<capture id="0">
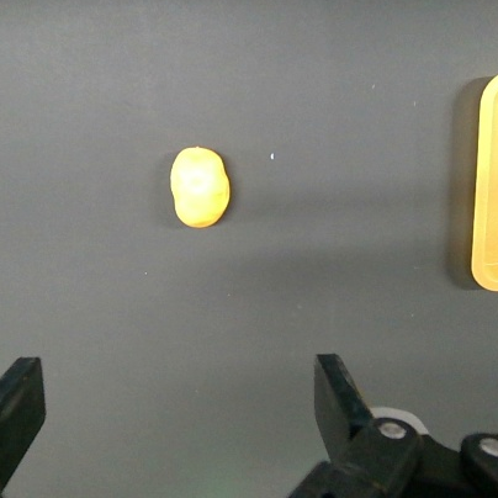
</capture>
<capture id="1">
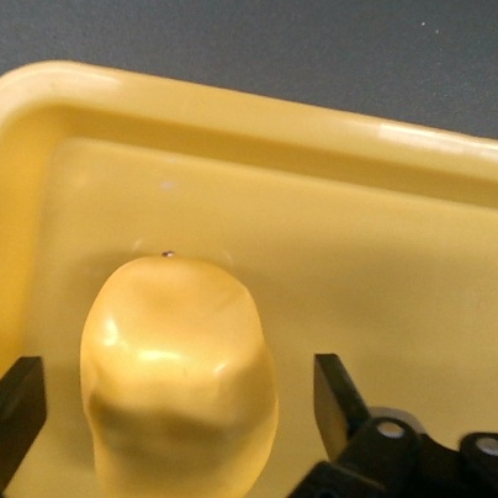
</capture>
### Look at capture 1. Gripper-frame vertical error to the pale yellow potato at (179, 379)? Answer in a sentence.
In the gripper frame, the pale yellow potato at (179, 379)'s up/down displacement from the approach line is 1.1 centimetres up.

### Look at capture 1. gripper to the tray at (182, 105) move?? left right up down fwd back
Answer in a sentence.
I can touch the tray at (182, 105) with my fingertips by moving 0.0 centimetres to the right, 9.8 centimetres up and 1.5 centimetres forward.

